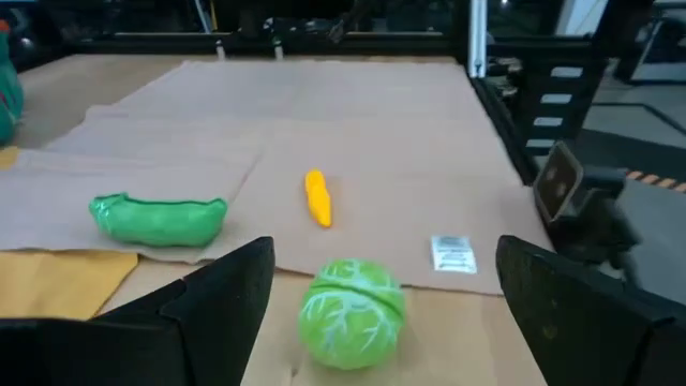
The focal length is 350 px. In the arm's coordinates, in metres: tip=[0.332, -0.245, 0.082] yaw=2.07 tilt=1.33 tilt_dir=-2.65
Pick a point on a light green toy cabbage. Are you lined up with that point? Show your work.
Light green toy cabbage: at (351, 320)
Where the gripper would land if lowered straight down: (366, 354)
Offset right in the image ~ -0.006 m
Offset up in the image ~ 0.010 m
Image right, in the arm's axes = (cos(yaw), sin(yaw)) = (cos(2.07), sin(2.07)) = (-0.479, 0.878)
Image up, in the arm's axes = (-sin(yaw), cos(yaw)) = (-0.878, -0.479)
Move = offset right * image right + offset up * image up = -0.006 * (-0.479, 0.878) + 0.010 * (-0.878, -0.479) = (-0.006, -0.010) m
Goal = tip + move = (0.332, -0.245) + (-0.006, -0.010) = (0.326, -0.255) m
Distance to move = sqrt((-0.006)**2 + (-0.010)**2) = 0.012 m
Lined up (within 0.02 m)? 0.012 < 0.02, so yes
